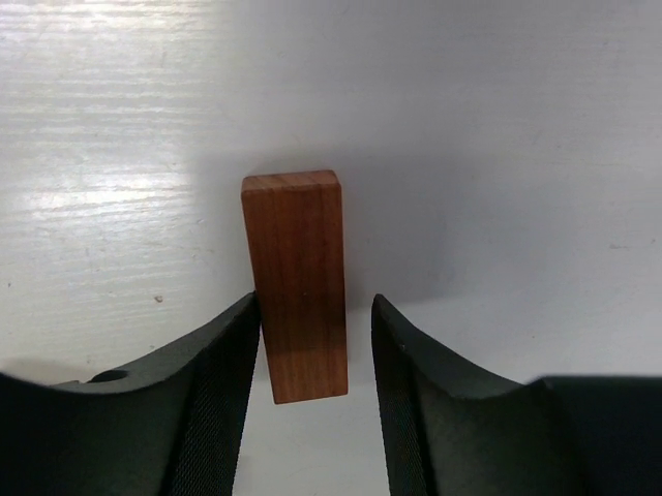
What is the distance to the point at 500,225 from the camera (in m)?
0.150

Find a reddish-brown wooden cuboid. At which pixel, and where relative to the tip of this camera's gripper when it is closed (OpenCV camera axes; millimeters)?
(298, 279), offset (-4, -8, -18)

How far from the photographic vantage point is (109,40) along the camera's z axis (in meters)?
0.107

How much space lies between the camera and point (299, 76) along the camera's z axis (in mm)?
117

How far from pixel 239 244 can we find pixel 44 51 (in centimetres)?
7.5

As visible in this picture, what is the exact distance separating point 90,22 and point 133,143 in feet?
0.104

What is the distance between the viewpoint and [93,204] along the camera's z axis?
0.414 feet

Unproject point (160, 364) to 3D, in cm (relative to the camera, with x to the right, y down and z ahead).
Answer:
(-3.4, 2.3, 8.2)

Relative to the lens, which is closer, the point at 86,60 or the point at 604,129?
the point at 86,60

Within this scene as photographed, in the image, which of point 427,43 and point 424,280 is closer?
point 427,43

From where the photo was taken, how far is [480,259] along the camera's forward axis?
0.512 feet

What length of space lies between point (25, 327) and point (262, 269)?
0.302 feet

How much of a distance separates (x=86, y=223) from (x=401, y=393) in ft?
0.364

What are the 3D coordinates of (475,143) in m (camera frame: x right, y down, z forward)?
(0.048, -0.036, 0.134)

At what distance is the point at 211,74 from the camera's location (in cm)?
11.4

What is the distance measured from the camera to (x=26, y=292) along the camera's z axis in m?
0.137

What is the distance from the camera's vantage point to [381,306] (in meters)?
0.125

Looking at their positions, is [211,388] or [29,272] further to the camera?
[29,272]
